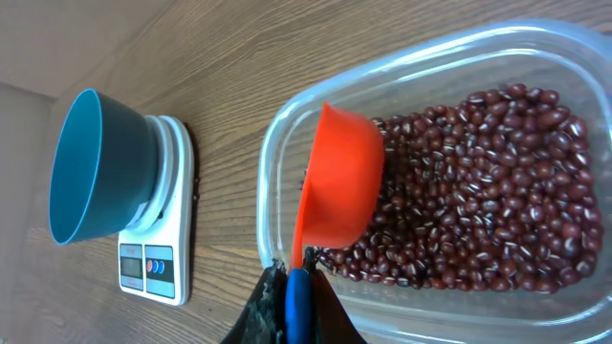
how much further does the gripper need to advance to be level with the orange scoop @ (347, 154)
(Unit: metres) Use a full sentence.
The forward offset of the orange scoop @ (347, 154) from the gripper's fingertips along the approach axis is 0.036 metres.

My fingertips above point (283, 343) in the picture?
Yes.

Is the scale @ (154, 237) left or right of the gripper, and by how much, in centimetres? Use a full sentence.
The arm's lateral step to align the jaws with the scale @ (154, 237) is 17.2 centimetres left.

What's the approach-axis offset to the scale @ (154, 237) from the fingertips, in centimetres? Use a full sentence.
The forward distance from the fingertips along the approach axis to the scale @ (154, 237) is 21.8 centimetres.

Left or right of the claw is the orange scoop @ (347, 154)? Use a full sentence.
In the photo, the orange scoop @ (347, 154) is found to the right of the gripper.

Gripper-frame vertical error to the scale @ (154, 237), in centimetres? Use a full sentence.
The TCP, moving up or down in gripper coordinates to center on the scale @ (154, 237), needs to go 14.6 centimetres down.

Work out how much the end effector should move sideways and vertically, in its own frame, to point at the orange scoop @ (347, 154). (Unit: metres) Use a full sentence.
To line the gripper up with the orange scoop @ (347, 154) in its own frame, it should move 0.016 metres right and 0.029 metres up.

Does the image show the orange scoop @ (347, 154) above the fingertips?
Yes.

